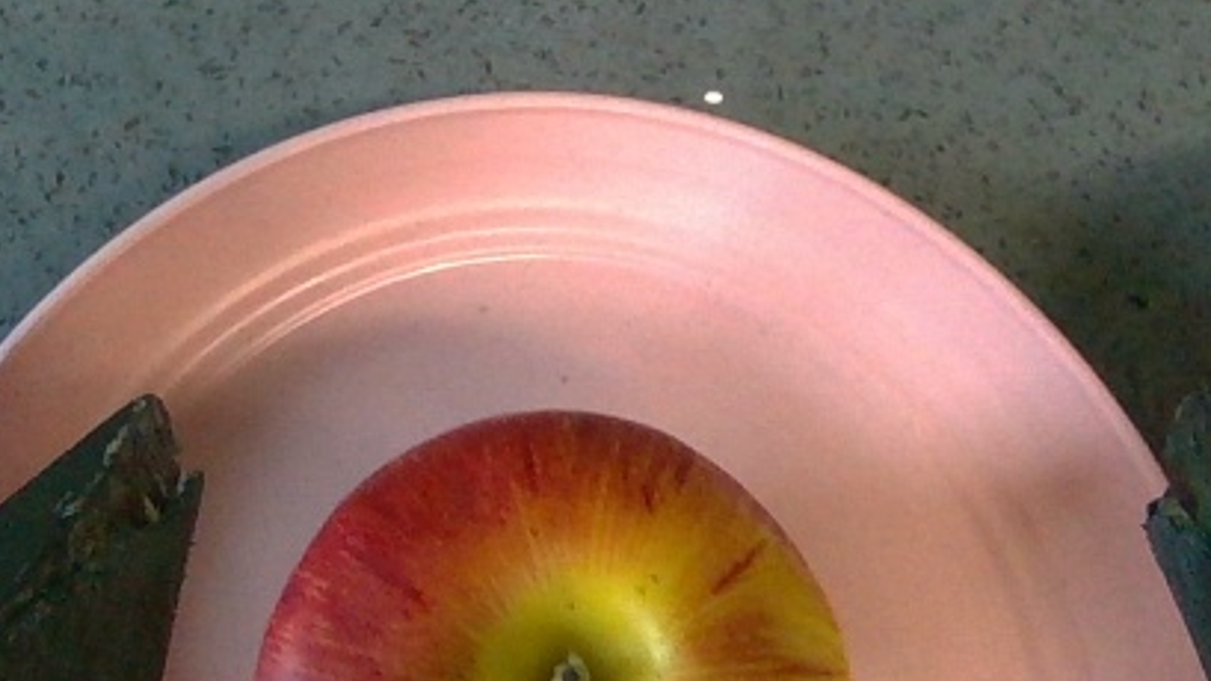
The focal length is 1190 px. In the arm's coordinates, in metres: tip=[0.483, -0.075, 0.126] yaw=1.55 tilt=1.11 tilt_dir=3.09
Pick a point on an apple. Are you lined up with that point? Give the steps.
Apple: pixel (555, 664)
Where the gripper would land if lowered straight down: (599, 527)
Error right in the image ≈ -0.004 m
Error up in the image ≈ -0.014 m
Image right, in the arm's axes = (cos(yaw), sin(yaw)) = (cos(1.55), sin(1.55)) = (0.021, 1.000)
Image up, in the arm's axes = (-sin(yaw), cos(yaw)) = (-1.000, 0.021)
Move = error right × image right + error up × image up = -0.004 × (0.021, 1.000) + (-0.014) × (-1.000, 0.021) = (0.014, -0.004) m
New position = tip + move = (0.483, -0.075) + (0.014, -0.004) = (0.497, -0.079) m
Distance to move = √(0.014² + (-0.004)²) = 0.015 m
Lined up (within 0.02 m)? 0.015 < 0.02, so yes
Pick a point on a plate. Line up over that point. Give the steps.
Plate: pixel (845, 297)
Where the gripper would land if lowered straight down: (599, 527)
Error right in the image ≈ 0.051 m
Error up in the image ≈ 0.057 m
Image right, in the arm's axes = (cos(yaw), sin(yaw)) = (cos(1.55), sin(1.55)) = (0.021, 1.000)
Image up, in the arm's axes = (-sin(yaw), cos(yaw)) = (-1.000, 0.021)
Move = error right × image right + error up × image up = 0.051 × (0.021, 1.000) + 0.057 × (-1.000, 0.021) = (-0.056, 0.052) m
New position = tip + move = (0.483, -0.075) + (-0.056, 0.052) = (0.427, -0.023) m
Distance to move = √((-0.056)² + 0.052²) = 0.076 m
Lined up already (within 0.02 m)? 0.076 ≥ 0.02, so no
